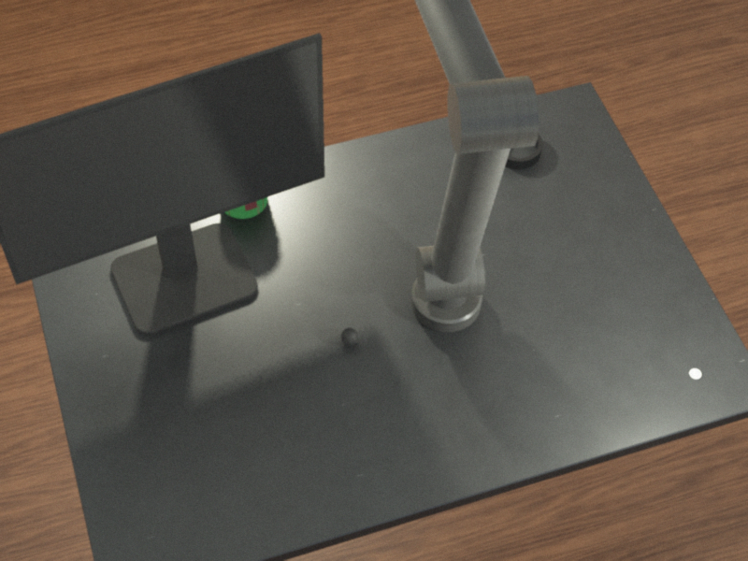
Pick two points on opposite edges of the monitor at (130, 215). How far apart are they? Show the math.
Real span ≈ 52.4 cm
Edges: (6, 255), (323, 155)
Span in the image = sqrt((323 - 6)^2 + (255 - 155)^2) = 332 px
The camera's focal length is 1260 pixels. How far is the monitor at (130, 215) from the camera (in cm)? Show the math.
Distance = focal length * real span / span in the image = 1260 * 52.4 / 332 = 198.9 cm
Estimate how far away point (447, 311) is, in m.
2.09
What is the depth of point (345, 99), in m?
3.58
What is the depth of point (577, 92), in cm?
242.2
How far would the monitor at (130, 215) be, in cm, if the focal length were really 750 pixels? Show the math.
Distance = focal length * real span / span in the image = 750 * 52.4 / 332 = 118.4 cm
